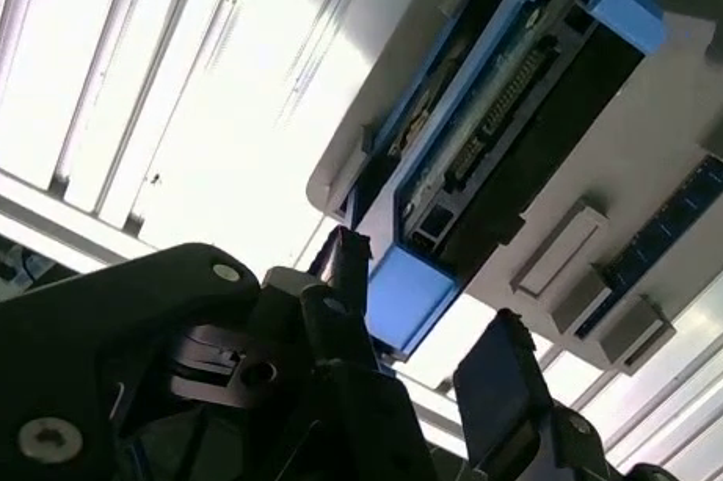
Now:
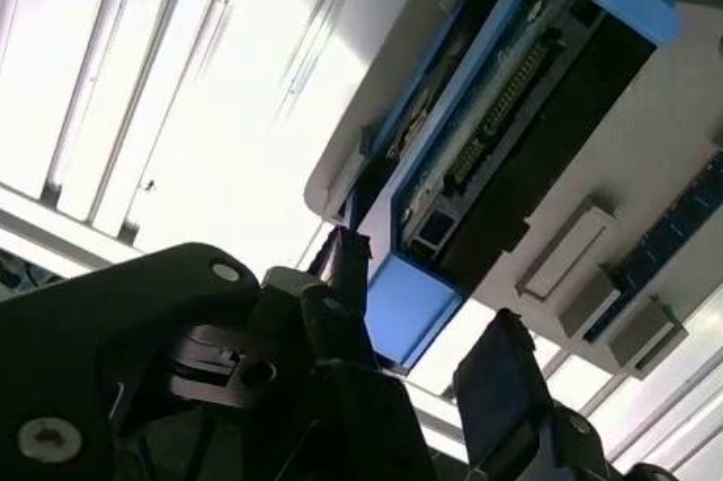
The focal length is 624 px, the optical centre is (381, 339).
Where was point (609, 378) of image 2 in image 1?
[600, 374]
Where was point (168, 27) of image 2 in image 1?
[177, 25]
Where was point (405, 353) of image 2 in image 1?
[404, 339]
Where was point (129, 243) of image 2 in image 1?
[134, 235]
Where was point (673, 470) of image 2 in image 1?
[665, 467]
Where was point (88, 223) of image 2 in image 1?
[94, 214]
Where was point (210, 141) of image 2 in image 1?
[216, 137]
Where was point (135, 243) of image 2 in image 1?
[140, 235]
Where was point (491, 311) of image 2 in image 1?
[491, 309]
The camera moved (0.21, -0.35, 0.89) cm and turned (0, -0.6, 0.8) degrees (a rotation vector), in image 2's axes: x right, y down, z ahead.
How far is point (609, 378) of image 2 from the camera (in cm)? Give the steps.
Match in image 1: (600, 374)
Lens distortion: small
Corrected for the turn = (600, 374) rotated by (0, 0.6, -0.8) degrees = (608, 371)
Disparity in y = 371 - 378 = -7 px, too small to triangulate
Depth: about 36.8 cm
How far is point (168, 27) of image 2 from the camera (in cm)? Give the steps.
Match in image 1: (177, 25)
Lens distortion: small
Corrected for the turn = (177, 25) rotated by (0, 0.6, -0.8) degrees = (180, 29)
Disparity in x = 180 - 168 = 12 px
Pixels from centre = 180 - 381 = -201 px
Depth = (focal length * move right - pixels from centre * move ahead) / disparity = (624 * 0.21 - (-201) * 0.89) / 12 = (131.04 - (-178.89)) / 12 = 309.93 / 12 = 25.8 cm
